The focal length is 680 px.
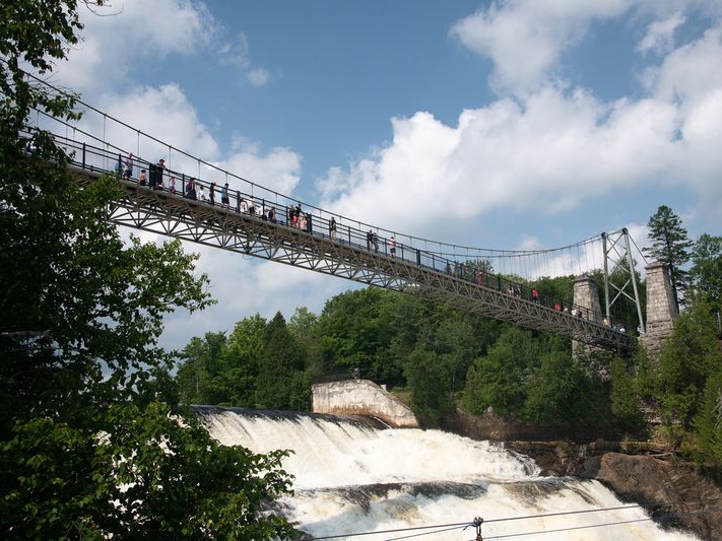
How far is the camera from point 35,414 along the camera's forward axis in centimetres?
890

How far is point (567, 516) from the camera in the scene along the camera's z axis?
21.4 m

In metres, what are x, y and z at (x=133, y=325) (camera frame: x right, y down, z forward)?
(-3.54, 0.85, 10.56)

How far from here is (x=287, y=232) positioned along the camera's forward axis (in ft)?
82.0

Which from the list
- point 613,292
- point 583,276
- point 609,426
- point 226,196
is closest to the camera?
point 226,196

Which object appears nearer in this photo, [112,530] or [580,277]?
[112,530]

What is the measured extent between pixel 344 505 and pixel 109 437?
1122 cm

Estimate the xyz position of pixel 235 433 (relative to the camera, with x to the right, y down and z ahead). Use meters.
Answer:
(-4.71, 6.12, 25.34)

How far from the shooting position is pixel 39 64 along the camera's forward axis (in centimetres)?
933

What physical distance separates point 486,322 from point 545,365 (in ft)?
42.7

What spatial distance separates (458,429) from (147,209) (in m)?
22.5

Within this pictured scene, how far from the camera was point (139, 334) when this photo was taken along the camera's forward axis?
10.5 m

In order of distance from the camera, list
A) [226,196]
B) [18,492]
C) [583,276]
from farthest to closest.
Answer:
1. [583,276]
2. [226,196]
3. [18,492]

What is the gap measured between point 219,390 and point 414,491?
130ft

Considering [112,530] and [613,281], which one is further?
[613,281]

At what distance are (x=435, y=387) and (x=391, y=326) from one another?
12.5 meters

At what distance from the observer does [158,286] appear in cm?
1084

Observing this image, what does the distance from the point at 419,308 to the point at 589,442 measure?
763 inches

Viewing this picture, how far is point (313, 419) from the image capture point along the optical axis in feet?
96.8

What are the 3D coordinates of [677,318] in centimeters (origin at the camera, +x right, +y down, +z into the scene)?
(1608, 242, 3402)

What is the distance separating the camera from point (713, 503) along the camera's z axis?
27296 millimetres

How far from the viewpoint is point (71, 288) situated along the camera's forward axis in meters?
10.1

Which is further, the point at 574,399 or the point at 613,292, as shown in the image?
the point at 613,292
